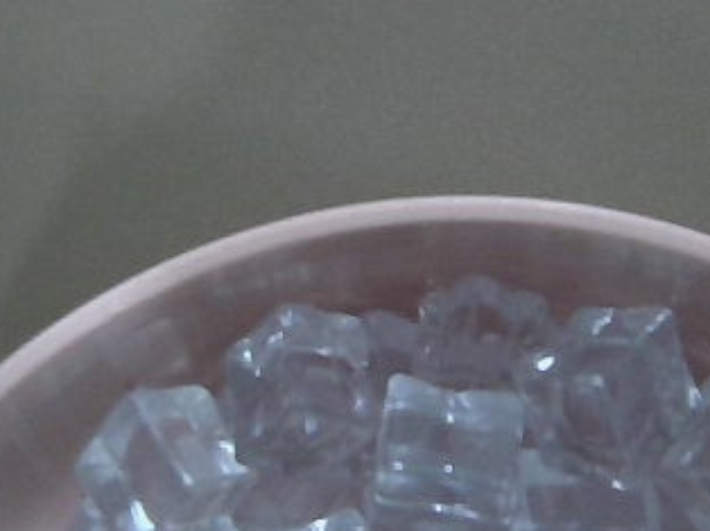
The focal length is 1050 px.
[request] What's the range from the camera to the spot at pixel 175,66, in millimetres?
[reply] About 241 mm from the camera.
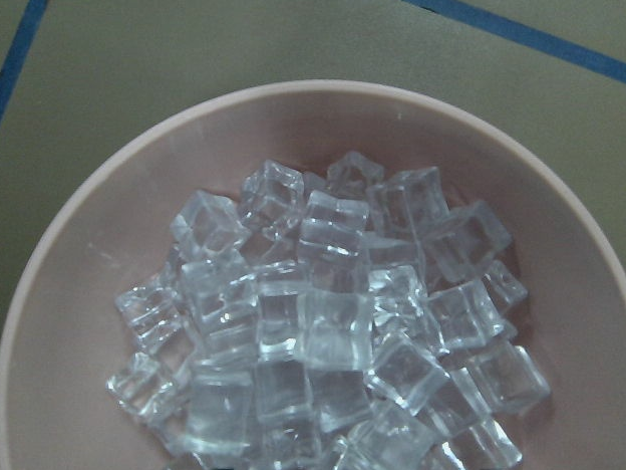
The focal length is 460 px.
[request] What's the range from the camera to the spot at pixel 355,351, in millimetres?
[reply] About 178 mm from the camera.
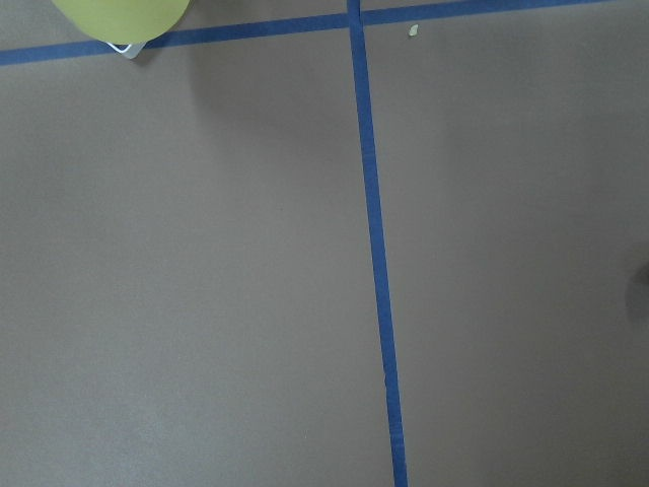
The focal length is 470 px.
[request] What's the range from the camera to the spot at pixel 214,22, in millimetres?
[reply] About 324 mm from the camera.
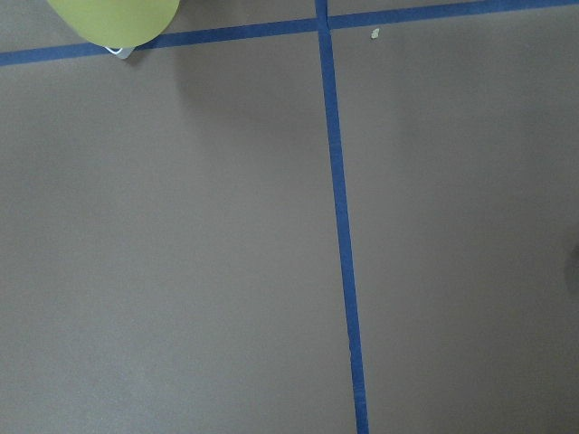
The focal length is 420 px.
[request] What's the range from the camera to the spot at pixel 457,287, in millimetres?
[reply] About 345 mm from the camera.
